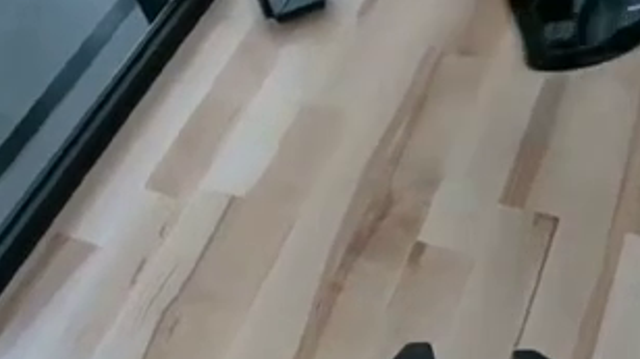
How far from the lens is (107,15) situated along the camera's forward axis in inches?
84.77

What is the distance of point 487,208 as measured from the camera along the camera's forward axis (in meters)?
0.451

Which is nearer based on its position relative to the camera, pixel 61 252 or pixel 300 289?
pixel 300 289

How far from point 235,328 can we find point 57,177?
0.662 ft

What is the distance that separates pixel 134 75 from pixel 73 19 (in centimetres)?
172.5

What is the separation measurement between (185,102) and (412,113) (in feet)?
0.625

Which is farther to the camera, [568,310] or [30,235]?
[30,235]

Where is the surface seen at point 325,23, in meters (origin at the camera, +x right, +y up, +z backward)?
(0.007, 0.132, -0.601)

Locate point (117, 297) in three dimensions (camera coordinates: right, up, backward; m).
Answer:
(-0.138, -0.083, -0.483)

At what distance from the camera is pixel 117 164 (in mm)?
559

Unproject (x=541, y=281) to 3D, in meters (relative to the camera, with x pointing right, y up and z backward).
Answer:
(0.140, -0.064, -0.409)

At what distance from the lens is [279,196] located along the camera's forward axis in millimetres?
502

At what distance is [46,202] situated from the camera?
0.539m

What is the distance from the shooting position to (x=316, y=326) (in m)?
0.431

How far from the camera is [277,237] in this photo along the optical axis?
480 millimetres

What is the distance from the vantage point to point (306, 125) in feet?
1.761

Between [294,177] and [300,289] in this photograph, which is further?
[294,177]

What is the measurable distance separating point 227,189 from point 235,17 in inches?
7.45

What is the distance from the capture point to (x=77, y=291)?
49.5 cm

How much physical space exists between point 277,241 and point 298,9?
230mm

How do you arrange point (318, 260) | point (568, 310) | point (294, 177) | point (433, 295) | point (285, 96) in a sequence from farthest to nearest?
point (285, 96) → point (294, 177) → point (318, 260) → point (433, 295) → point (568, 310)

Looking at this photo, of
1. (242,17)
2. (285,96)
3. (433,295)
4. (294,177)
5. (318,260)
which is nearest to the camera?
(433,295)
